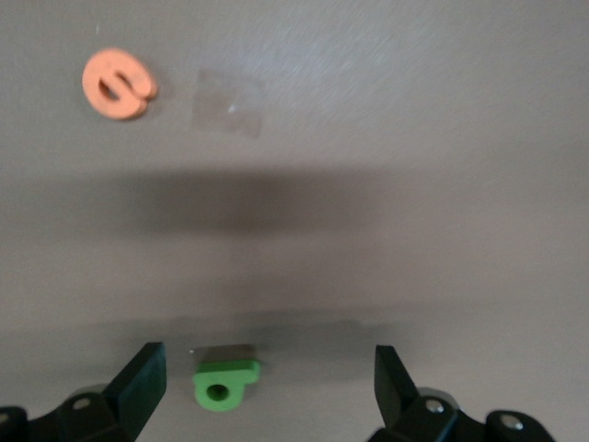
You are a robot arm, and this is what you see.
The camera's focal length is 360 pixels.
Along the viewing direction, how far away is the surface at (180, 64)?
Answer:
About 14.6 cm from the camera.
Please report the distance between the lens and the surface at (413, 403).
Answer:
It's 10.7 cm away.
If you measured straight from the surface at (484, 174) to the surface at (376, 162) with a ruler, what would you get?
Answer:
approx 4.9 cm
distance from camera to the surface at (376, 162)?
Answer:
Around 15.7 cm.
